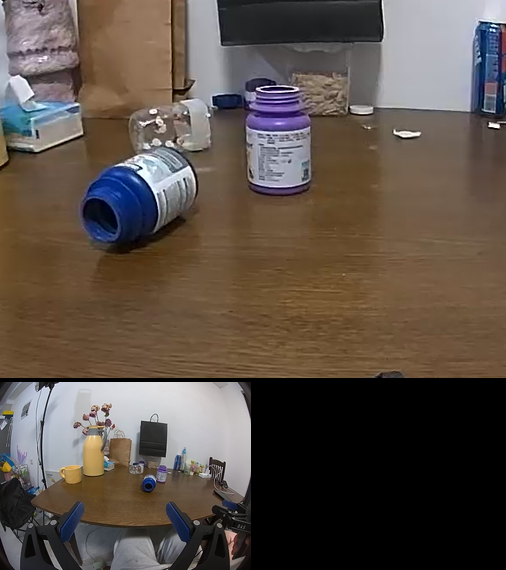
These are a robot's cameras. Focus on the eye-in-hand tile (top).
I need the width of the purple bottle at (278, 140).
6.1 cm
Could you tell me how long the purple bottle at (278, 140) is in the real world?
10.6 cm
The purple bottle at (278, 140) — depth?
47.8 cm
